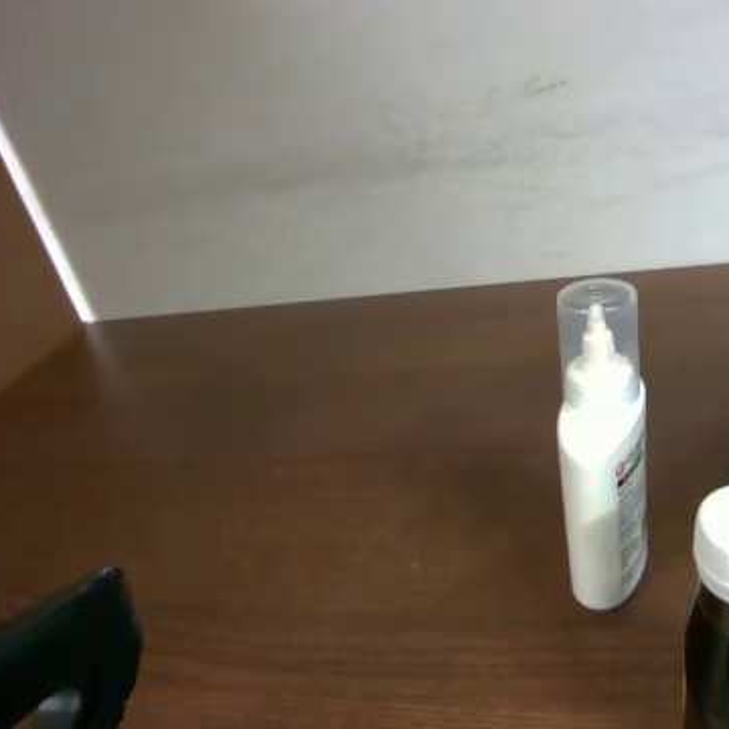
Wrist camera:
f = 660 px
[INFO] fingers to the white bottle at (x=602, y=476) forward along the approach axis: 14 cm
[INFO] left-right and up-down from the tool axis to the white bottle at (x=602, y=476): 5 cm right, then 8 cm down
